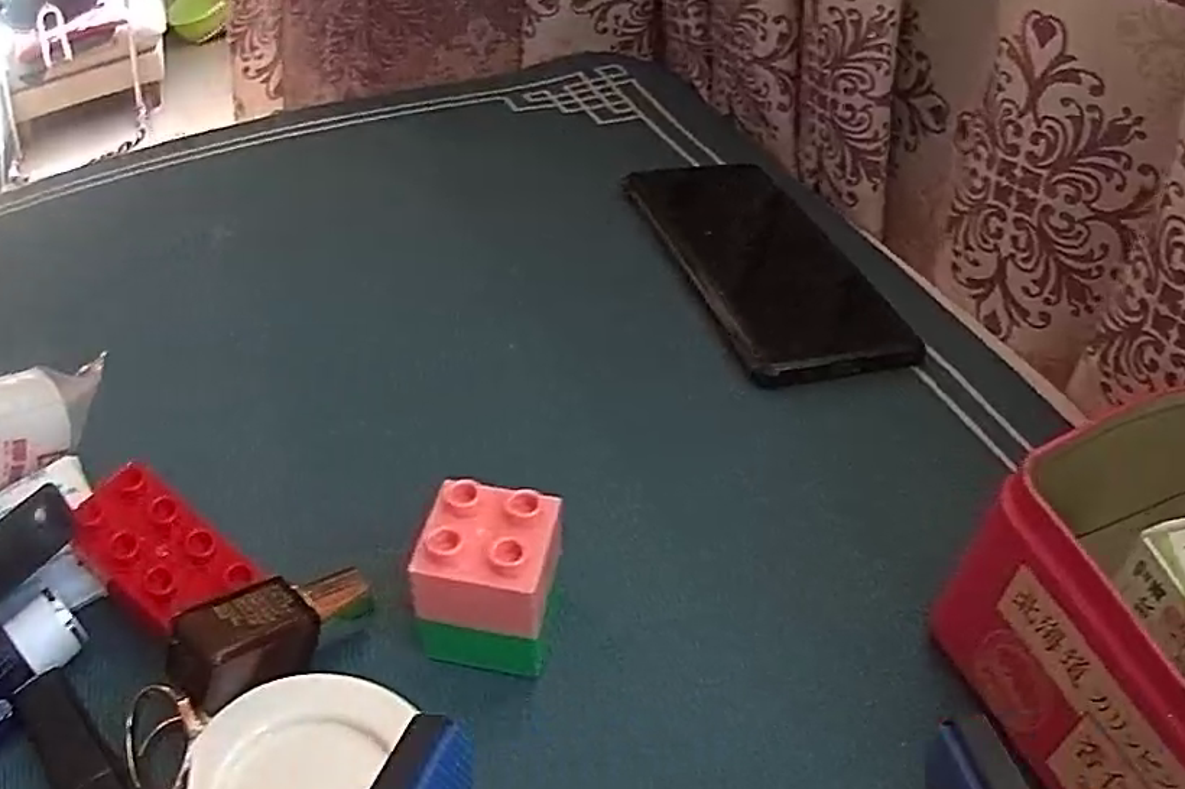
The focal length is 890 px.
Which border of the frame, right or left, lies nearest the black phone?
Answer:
right
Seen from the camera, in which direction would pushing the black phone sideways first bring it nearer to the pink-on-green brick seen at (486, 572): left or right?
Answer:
left
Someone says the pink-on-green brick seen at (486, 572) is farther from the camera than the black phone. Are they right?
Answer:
no
